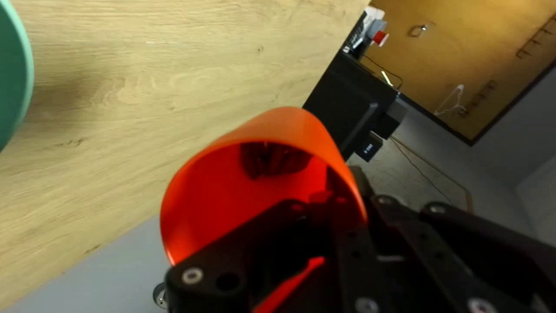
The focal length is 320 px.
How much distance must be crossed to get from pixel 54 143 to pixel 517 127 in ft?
9.864

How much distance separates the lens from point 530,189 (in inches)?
94.63

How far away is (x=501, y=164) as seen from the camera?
8.507ft

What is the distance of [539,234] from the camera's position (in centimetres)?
204.3

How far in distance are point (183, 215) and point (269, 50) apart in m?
0.431

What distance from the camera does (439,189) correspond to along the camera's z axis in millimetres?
1941

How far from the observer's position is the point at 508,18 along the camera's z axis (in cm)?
229.9

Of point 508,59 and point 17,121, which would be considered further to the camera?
point 508,59

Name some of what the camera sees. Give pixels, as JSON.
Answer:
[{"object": "cup", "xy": [209, 187]}]

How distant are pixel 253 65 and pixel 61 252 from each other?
1.229ft

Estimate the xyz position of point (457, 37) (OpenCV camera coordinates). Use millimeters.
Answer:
(1368, -931, 2466)

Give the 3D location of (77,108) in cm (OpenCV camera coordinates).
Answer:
(-17.6, -4.3, 27.7)

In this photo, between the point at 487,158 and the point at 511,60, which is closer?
the point at 511,60

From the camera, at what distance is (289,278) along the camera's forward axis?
0.117m

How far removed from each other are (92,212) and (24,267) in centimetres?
8.5

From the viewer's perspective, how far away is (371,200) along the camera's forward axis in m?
0.131

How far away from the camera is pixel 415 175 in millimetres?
1943

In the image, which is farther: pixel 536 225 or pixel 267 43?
pixel 536 225
